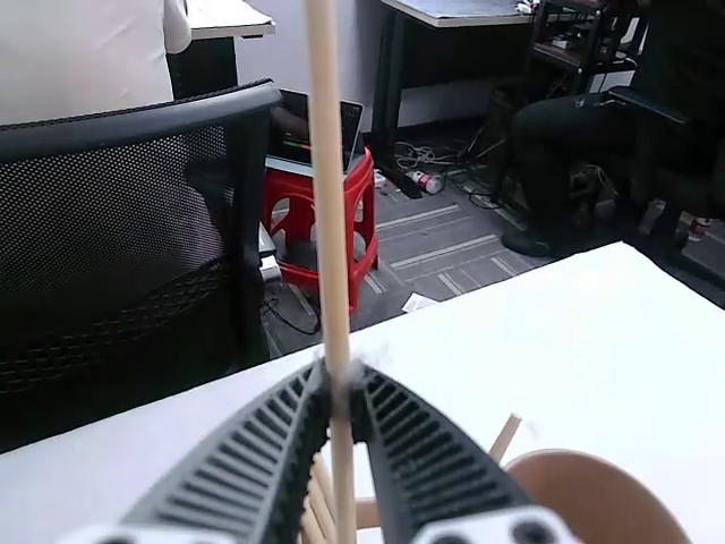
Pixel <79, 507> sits 0.352 m from the camera.
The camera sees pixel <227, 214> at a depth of 0.622 m.
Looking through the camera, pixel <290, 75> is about 1.951 m away.
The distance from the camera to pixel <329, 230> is 0.113 m.
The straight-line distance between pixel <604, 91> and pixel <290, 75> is 1.106 m.
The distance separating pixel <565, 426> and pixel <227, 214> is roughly 0.434 m.
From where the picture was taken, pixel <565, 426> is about 0.428 m away.
